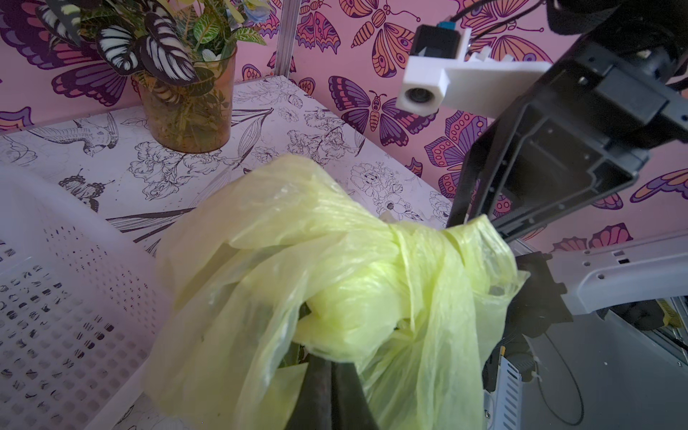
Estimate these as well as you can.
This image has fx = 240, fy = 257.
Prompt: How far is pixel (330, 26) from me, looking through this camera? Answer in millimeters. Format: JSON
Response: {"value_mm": 649}

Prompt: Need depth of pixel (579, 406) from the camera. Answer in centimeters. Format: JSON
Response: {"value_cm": 39.5}

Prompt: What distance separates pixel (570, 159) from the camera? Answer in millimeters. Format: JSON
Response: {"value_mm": 132}

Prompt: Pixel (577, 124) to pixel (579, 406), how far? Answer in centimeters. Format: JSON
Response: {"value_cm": 51.5}

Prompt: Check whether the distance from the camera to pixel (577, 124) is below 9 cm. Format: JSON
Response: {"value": false}

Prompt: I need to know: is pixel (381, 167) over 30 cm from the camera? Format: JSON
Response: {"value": true}

